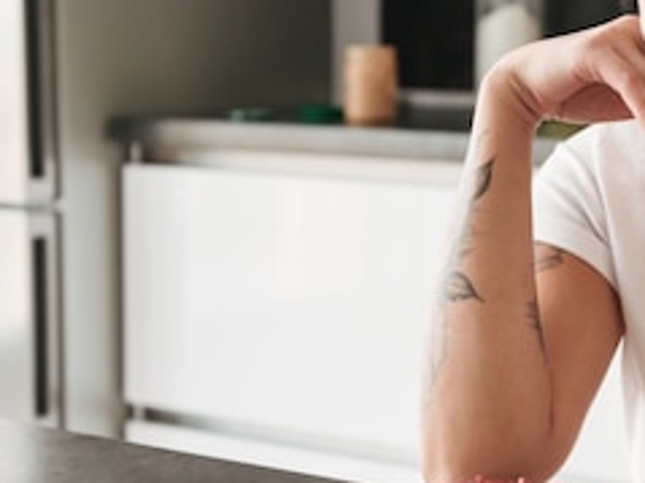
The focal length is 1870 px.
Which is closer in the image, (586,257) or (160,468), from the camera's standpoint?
(160,468)

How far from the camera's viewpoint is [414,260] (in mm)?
2826

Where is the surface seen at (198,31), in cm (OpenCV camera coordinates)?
(-22, -37, 335)

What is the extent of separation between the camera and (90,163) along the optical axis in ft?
10.5

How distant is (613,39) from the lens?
4.68ft

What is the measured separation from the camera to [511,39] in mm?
3227

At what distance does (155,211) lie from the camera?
3.19 metres

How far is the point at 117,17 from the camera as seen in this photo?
3207 mm

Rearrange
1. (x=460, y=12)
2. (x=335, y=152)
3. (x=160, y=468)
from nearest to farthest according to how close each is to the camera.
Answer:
(x=160, y=468), (x=335, y=152), (x=460, y=12)

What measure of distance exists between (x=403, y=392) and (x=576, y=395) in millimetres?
1411

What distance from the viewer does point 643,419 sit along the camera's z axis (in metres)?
1.48

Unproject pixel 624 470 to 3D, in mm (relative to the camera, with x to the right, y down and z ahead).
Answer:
(419, 319, 2582)

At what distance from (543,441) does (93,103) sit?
1.90 m

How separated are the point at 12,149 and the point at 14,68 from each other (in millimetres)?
133

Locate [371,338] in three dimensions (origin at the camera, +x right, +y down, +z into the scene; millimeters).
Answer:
(75, 150, 2909)

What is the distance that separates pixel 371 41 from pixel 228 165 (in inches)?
23.8

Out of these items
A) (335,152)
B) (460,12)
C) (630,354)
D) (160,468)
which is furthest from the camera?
(460,12)

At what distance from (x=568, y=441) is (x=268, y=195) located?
1620 mm

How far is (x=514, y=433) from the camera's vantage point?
1.38 m

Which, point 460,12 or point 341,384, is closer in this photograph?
point 341,384

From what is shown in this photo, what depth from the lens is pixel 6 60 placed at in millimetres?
3139

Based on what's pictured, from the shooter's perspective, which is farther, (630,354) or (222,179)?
(222,179)

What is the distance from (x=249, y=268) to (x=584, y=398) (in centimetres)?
162
